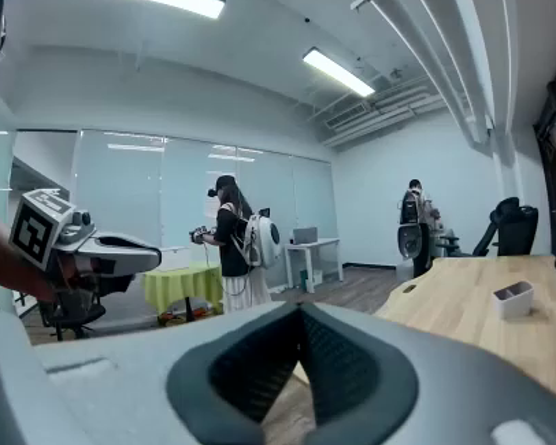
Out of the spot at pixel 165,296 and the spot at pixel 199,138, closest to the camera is the spot at pixel 165,296.
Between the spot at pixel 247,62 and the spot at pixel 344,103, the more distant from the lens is the spot at pixel 344,103.
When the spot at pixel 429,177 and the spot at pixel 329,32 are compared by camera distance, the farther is the spot at pixel 429,177.
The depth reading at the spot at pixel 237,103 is 3.10 m.
